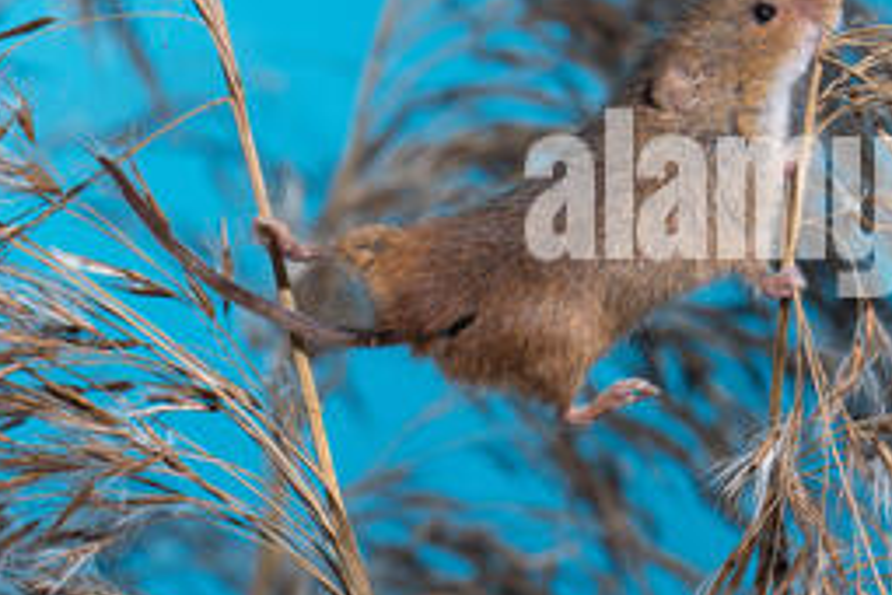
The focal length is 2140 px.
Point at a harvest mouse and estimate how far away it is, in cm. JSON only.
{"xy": [564, 299], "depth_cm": 21.6}
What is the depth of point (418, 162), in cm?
29.8
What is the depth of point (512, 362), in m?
0.21
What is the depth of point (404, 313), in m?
0.21
